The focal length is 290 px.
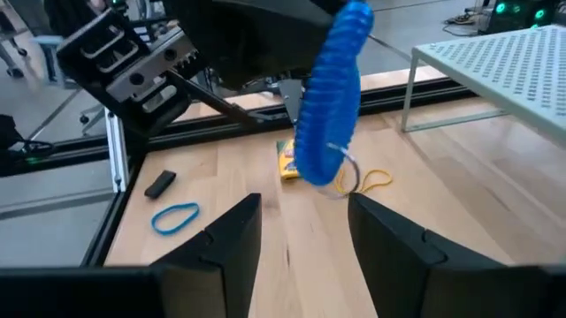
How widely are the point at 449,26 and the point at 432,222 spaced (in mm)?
4087

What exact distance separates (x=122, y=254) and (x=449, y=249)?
0.407m

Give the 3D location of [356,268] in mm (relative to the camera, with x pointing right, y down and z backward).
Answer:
(84, 125, -322)

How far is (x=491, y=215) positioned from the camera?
1.180ft

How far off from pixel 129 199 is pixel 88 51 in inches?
15.09

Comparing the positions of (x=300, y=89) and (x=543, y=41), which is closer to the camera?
(x=543, y=41)

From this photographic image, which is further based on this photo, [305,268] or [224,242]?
[305,268]

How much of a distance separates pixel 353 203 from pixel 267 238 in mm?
283

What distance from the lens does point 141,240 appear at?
38.8 cm

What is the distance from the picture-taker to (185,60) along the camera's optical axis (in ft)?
0.493

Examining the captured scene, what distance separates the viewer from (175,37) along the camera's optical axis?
13.8 cm

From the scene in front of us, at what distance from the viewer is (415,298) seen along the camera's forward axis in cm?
6.5

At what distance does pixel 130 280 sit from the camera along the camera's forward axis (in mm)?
34

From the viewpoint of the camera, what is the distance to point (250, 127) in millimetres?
568

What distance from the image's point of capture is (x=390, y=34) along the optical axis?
11.710 feet

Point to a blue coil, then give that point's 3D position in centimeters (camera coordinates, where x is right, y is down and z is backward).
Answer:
(329, 97), at (1.4, -1.8, -8.6)

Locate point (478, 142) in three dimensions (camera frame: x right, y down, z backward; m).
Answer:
(0.329, -0.025, -0.476)

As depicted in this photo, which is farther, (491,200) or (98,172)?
(98,172)
